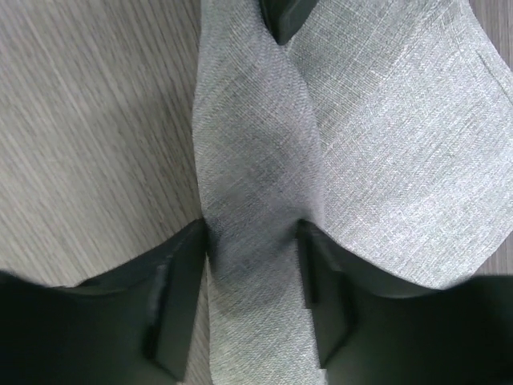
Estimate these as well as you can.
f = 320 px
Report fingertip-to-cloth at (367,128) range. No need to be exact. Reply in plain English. Distance is 0.08 metres.
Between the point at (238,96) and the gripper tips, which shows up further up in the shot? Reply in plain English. The point at (238,96) is further up in the shot.
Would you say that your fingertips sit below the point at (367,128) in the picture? Yes.
